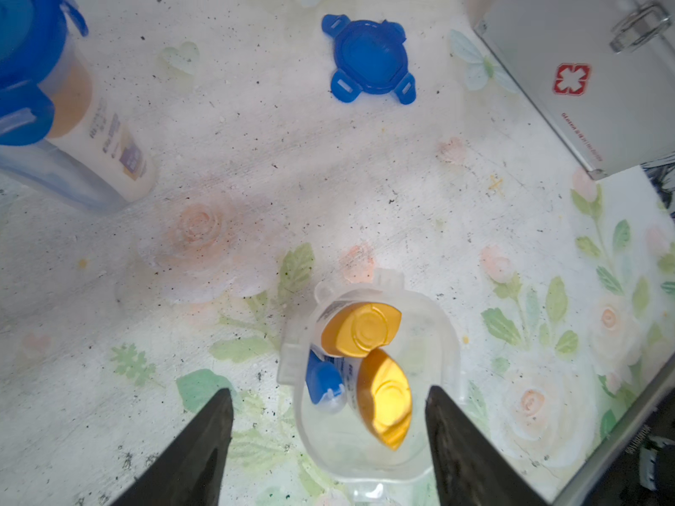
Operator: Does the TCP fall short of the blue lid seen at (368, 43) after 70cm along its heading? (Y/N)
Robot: N
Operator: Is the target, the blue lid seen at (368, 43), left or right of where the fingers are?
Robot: right
